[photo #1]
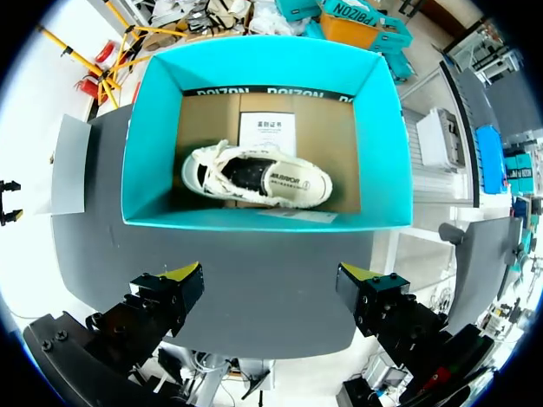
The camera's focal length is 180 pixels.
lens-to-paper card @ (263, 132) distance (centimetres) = 34.4
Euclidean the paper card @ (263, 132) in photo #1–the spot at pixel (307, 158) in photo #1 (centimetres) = 10.2
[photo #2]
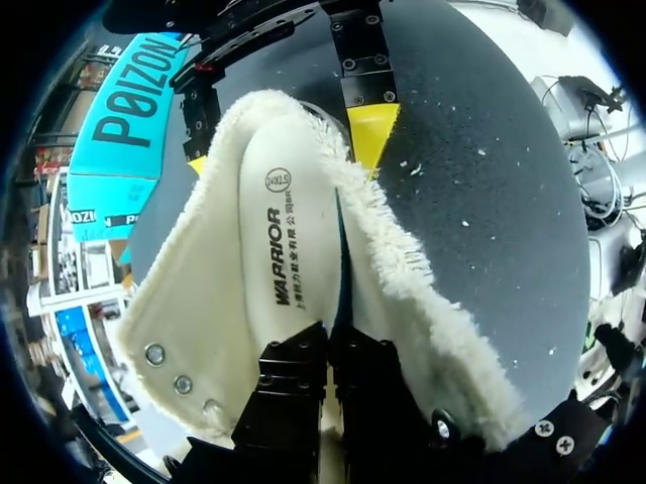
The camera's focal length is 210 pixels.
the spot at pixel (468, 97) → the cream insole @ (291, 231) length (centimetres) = 12.3
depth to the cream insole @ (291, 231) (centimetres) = 10.3
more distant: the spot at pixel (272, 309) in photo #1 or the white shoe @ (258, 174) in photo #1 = spot at pixel (272, 309) in photo #1
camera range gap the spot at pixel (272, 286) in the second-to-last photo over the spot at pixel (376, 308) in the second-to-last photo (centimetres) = 28.8
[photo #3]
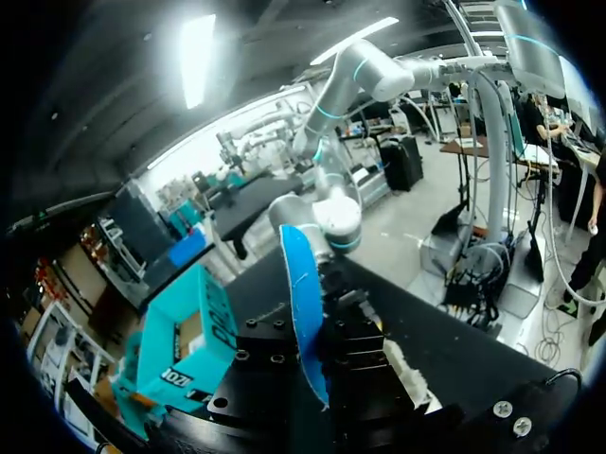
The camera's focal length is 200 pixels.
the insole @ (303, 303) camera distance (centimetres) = 9.7
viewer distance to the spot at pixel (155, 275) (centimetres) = 118.1
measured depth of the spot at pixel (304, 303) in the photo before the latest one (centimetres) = 10.8
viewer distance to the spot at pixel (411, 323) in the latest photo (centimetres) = 33.1
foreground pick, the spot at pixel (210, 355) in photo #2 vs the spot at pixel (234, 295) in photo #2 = spot at pixel (210, 355) in photo #2
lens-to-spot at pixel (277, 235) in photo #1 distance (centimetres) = 34.9
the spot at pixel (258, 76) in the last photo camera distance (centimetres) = 434.6
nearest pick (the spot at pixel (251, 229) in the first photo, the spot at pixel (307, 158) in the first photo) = spot at pixel (251, 229) in the first photo
